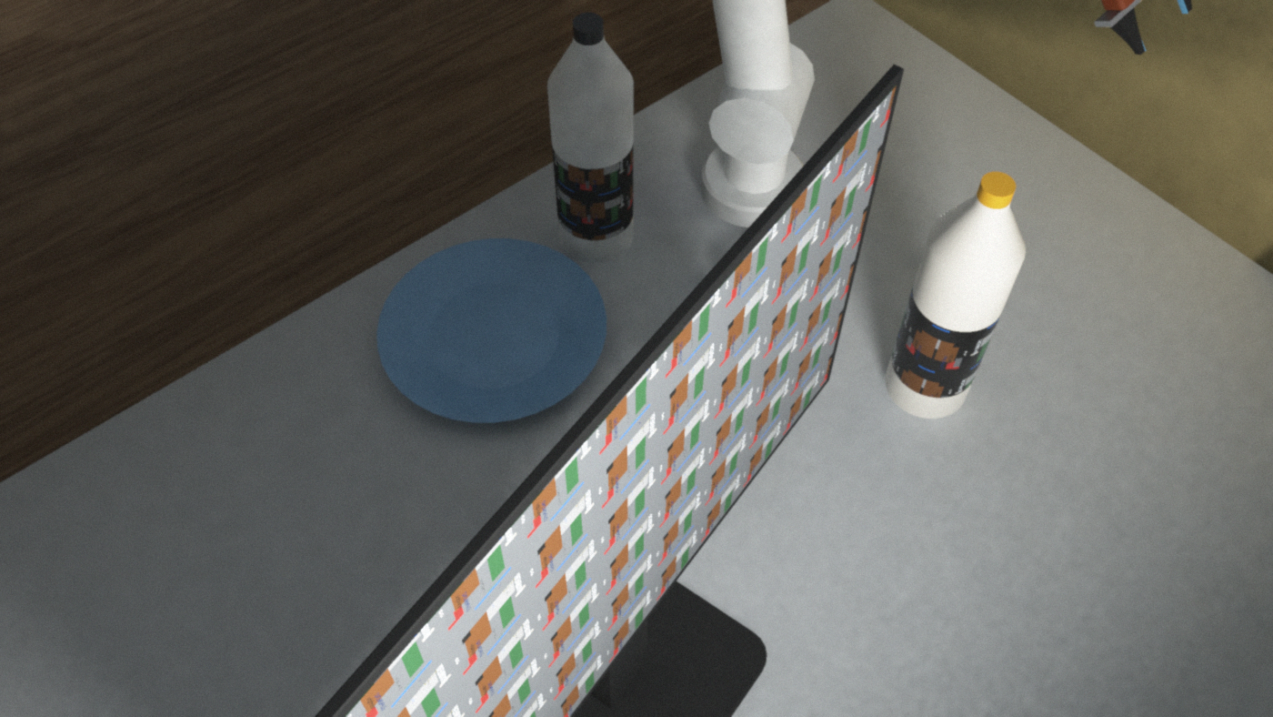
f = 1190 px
Is the separation between the bottle at (593, 146) and the camera under 3 m? Return a boolean.
Answer: True
What's the range from the camera to point (501, 255)?
Answer: 1.37 m.
Range to point (985, 631)?
Answer: 1.12 m.
Tell me which of point (779, 645) and the plate at (491, 330) is more distant from the lens.
Answer: The plate at (491, 330).
What's the distance between the bottle at (593, 146) and the plate at (491, 330)?
Answer: 0.24 m.
Point (407, 274) is how far from point (985, 631)?
Answer: 0.72 m.
So how far is point (779, 645) from point (606, 379)?
Answer: 0.34 m.
Please compute the straight-line distance between point (501, 255) and point (837, 494).
Answer: 0.47 m.
